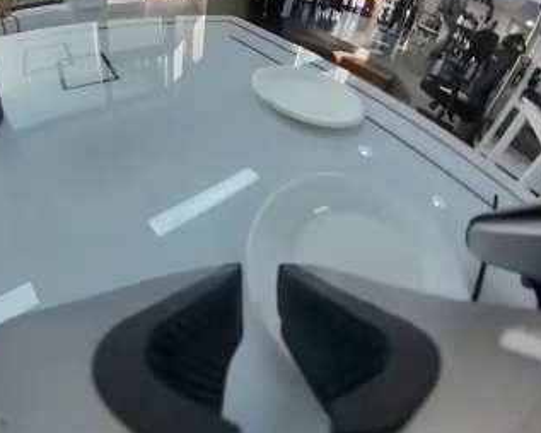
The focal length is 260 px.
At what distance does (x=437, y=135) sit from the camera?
33.8cm

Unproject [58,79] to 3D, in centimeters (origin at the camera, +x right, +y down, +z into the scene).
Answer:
(-25.3, -14.5, 21.6)

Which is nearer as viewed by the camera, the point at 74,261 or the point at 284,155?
the point at 74,261

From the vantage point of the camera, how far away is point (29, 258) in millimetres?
124

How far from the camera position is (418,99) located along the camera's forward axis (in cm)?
217.8

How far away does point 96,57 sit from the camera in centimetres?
26.2

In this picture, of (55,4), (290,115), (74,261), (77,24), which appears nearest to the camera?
(74,261)

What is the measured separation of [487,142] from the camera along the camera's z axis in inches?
72.02

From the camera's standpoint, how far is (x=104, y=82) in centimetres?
23.4

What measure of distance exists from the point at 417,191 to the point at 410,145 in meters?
0.087

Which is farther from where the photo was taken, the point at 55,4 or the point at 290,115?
the point at 55,4

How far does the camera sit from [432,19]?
3.107 meters

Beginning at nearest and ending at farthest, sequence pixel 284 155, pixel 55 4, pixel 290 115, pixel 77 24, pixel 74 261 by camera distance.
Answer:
pixel 74 261
pixel 284 155
pixel 290 115
pixel 77 24
pixel 55 4

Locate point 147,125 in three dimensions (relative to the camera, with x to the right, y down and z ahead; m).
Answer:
(-0.116, -0.080, 0.213)

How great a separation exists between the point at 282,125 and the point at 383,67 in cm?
288.0

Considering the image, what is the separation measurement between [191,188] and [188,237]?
0.137 ft

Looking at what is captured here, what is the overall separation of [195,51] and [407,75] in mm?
2987

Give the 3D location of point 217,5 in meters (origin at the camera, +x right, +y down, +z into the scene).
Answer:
(-0.544, -2.128, 2.000)

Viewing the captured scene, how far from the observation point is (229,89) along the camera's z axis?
11.15 inches

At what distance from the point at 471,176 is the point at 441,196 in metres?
0.095

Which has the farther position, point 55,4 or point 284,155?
point 55,4

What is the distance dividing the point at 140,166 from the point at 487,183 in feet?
1.333

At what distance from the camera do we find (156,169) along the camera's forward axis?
18.7cm
